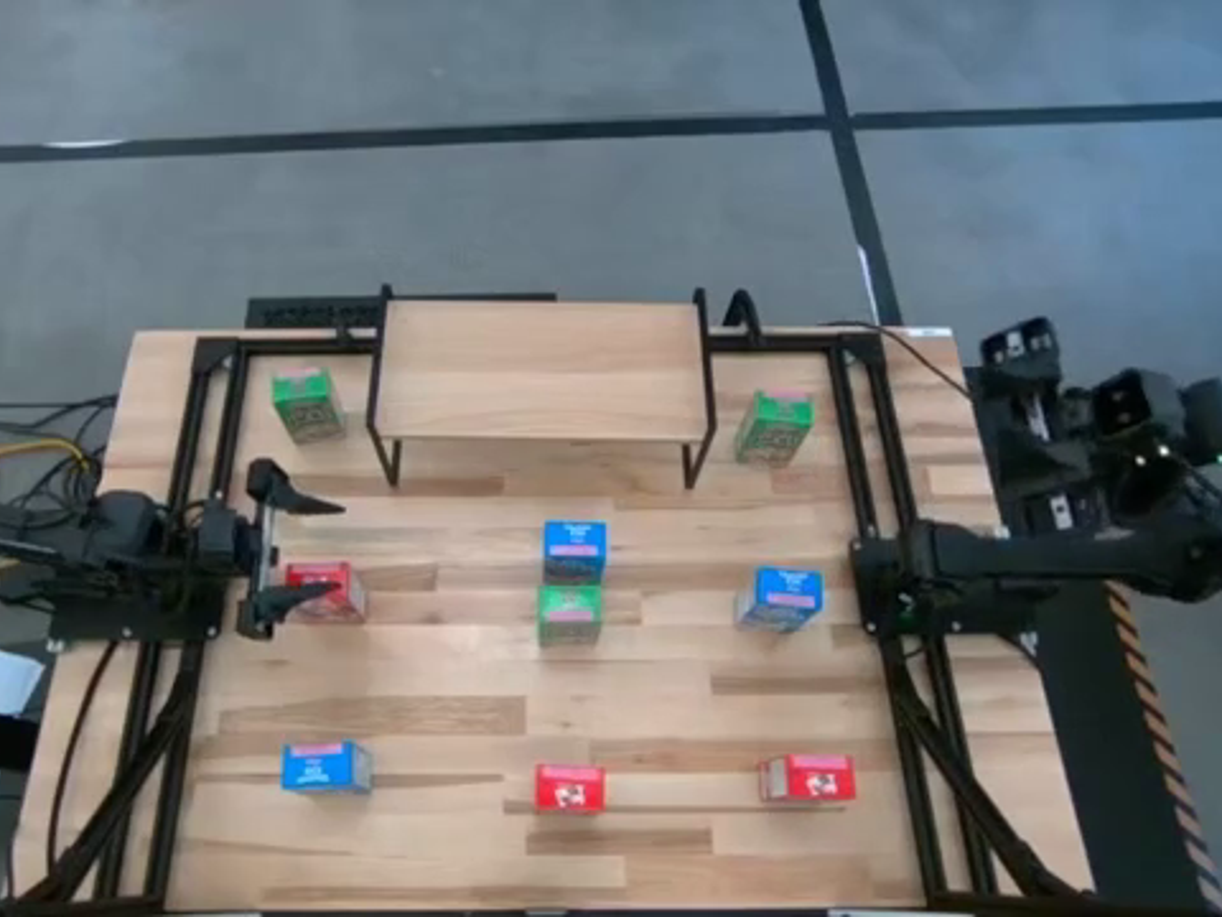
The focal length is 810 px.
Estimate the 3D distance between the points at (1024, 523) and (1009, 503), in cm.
2.2
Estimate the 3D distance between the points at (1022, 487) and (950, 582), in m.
0.320
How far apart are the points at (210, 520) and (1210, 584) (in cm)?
100.9
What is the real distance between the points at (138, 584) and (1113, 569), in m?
1.062
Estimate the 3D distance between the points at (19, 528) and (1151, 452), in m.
1.031
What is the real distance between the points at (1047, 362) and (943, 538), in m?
0.334
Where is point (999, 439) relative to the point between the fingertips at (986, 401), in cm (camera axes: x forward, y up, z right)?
-1.1, -2.8, 0.3
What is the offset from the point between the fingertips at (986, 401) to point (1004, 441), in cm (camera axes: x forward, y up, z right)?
-1.0, -3.0, 0.7
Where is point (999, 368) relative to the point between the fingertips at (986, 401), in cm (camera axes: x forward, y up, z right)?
1.5, 2.6, 1.8
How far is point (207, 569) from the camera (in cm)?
82.8
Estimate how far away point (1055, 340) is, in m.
0.636
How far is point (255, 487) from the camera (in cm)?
83.9
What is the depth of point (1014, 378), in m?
0.619
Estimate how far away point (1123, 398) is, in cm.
59.8
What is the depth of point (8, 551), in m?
0.914
